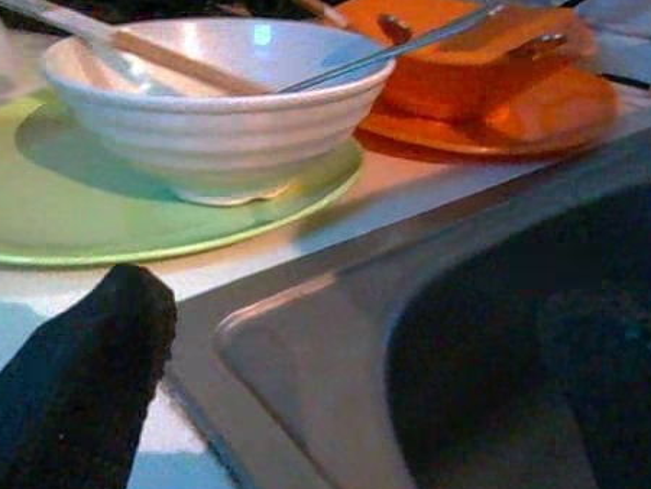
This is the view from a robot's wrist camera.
How far is pixel (x=236, y=172) from where the picture was taken in inches?
9.5in.
Camera distance of pixel (x=55, y=172) in inches?
12.0in.
what depth is pixel (x=80, y=408) at
(in inches)
2.6in.
